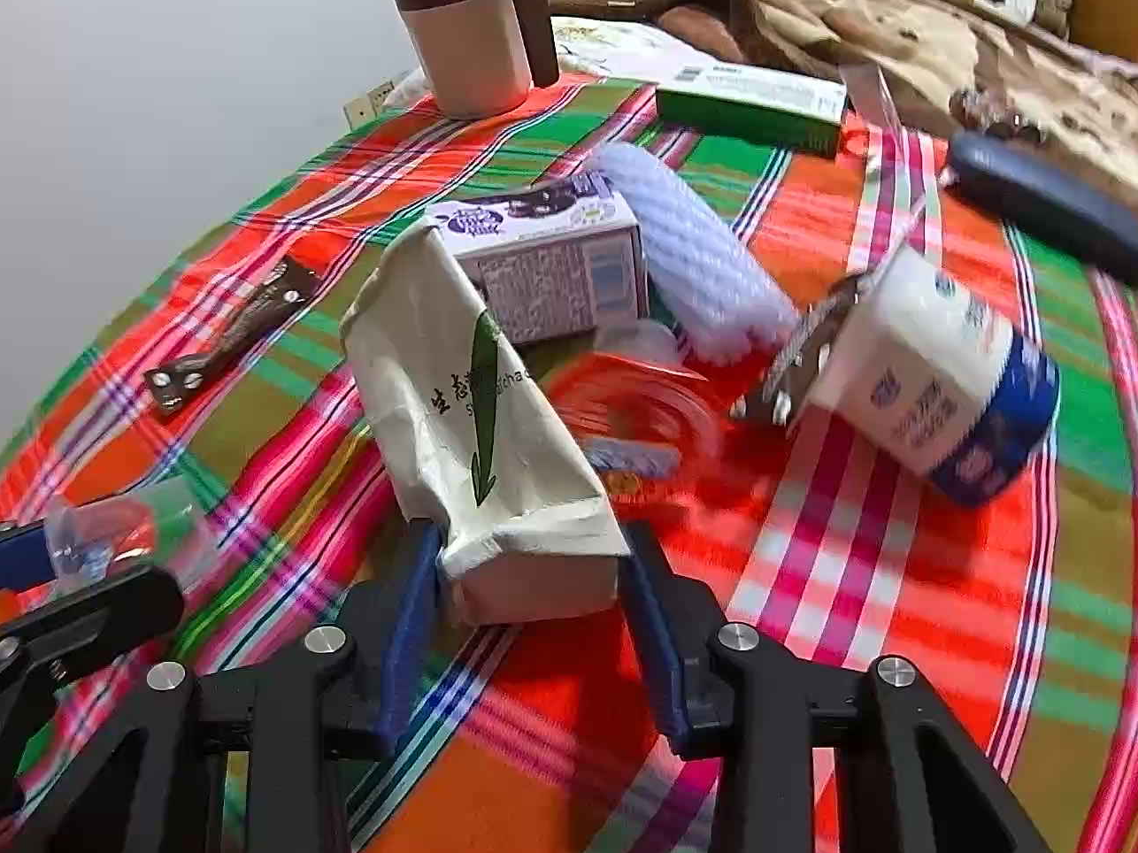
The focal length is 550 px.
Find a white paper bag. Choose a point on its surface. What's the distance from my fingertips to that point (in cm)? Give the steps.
Where the fingertips would meet: pixel (526, 552), depth: about 12.9 cm
White paper bag: pixel (480, 456), depth: about 11.1 cm
Ahead = object depth - fingertip depth = 11.1 - 12.9 = -1.8 cm
Right of the fingertips: about -1.0 cm
Down from the fingertips: about -2.5 cm
Straight-line distance = sqrt(ahead^2 + right^2 + down^2) = sqrt((-1.8)^2 + (-1.0)^2 + (-2.5)^2) = 3.2 cm
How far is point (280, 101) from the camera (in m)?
1.04
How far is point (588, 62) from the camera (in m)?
0.51
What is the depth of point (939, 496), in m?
0.12
